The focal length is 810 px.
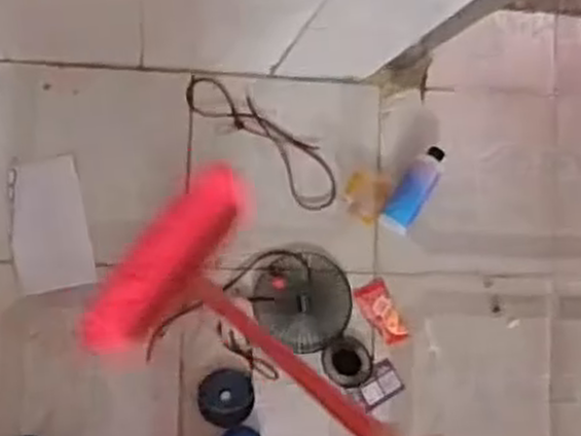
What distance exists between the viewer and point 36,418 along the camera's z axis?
118.1 cm

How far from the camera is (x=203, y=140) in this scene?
4.071ft

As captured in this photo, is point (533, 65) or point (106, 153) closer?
point (106, 153)

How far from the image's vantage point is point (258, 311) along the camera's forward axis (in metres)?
1.260

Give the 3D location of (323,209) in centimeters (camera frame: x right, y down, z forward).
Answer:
(5.1, -1.4, 127.2)

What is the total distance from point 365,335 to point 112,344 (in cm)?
38.9

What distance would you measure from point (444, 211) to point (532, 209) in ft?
0.531

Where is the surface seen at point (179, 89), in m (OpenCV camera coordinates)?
(-0.168, -0.194, 1.224)

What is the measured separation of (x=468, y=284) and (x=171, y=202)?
1.597 feet

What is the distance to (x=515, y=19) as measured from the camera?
130.2 cm

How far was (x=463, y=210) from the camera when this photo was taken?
1296mm

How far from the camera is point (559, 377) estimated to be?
1355mm

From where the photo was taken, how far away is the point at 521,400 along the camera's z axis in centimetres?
134.1

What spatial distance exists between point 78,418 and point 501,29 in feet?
2.897

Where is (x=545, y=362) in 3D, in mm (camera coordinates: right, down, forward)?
(415, 235, 1345)

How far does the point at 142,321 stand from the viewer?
3.954 ft

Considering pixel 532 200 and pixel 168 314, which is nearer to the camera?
pixel 168 314

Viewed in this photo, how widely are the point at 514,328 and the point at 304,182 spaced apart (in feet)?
1.360

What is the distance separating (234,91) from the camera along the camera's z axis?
1.242m

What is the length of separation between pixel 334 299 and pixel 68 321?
0.407 metres

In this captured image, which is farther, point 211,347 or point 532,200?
point 532,200
